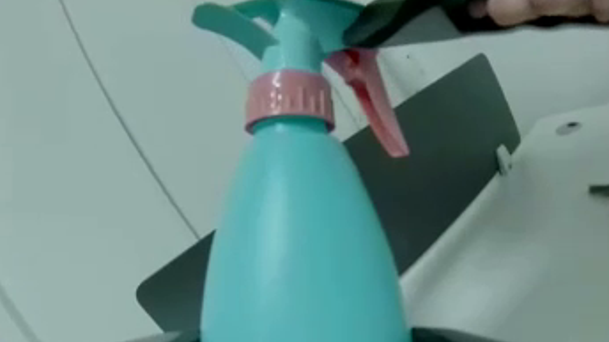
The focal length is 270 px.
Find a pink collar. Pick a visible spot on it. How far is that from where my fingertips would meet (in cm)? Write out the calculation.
Where the fingertips would meet: pixel (319, 321), depth ≈ 11.0 cm
Pink collar: pixel (289, 101), depth ≈ 9.6 cm
Forward = object depth - fingertip depth = 9.6 - 11.0 = -1.4 cm
Right of the fingertips ≈ -1.2 cm
Down from the fingertips ≈ -8.9 cm
Distance = √(forward² + right² + down²) = √((-1.4)² + (-1.2)² + (-8.9)²) = 9.1 cm
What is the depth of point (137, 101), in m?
0.511
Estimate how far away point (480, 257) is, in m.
0.350
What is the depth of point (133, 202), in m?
0.505
